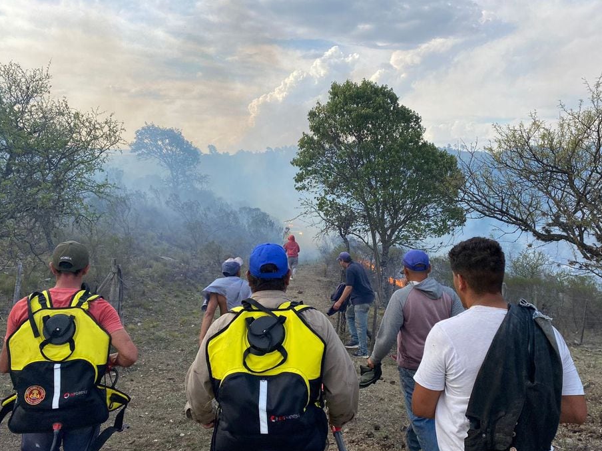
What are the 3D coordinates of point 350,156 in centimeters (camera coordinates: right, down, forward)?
(176, -242, 1463)

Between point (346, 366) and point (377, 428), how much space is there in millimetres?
3446

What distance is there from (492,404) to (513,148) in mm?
6141

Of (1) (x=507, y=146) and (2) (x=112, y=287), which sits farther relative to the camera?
(2) (x=112, y=287)

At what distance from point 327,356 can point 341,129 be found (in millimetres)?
13069

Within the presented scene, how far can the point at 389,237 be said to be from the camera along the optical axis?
15.2 meters

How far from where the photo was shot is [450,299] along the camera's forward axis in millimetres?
3467

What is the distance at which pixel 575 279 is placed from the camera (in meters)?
15.5

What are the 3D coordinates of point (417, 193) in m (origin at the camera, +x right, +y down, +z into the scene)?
(3.97, -1.10, 14.07)

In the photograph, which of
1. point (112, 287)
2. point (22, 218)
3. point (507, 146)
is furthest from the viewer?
point (22, 218)

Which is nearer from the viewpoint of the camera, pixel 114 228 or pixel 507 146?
pixel 507 146

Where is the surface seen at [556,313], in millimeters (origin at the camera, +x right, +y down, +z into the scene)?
(9021, 3116, 14339)

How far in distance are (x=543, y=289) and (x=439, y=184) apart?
22.7ft

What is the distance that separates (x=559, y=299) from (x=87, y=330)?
16.4 metres

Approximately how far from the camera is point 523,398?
1554 mm

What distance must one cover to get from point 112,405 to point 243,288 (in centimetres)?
204

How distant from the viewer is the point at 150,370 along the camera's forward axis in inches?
292

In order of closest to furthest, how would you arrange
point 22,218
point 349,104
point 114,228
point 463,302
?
point 463,302 < point 22,218 < point 349,104 < point 114,228

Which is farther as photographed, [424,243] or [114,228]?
[114,228]

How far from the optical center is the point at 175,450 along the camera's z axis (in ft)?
14.6

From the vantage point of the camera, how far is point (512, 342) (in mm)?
1611

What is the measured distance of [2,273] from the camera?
13105mm

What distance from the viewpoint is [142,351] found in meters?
8.54
